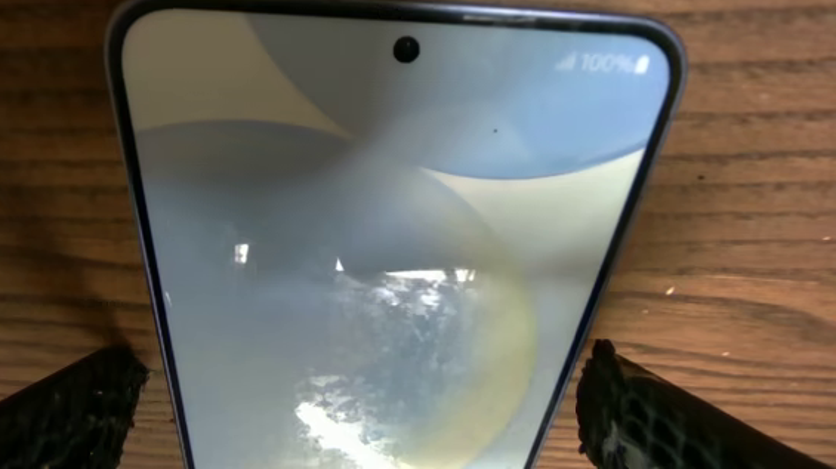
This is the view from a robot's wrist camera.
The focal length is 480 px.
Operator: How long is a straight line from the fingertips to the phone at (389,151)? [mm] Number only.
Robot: 49
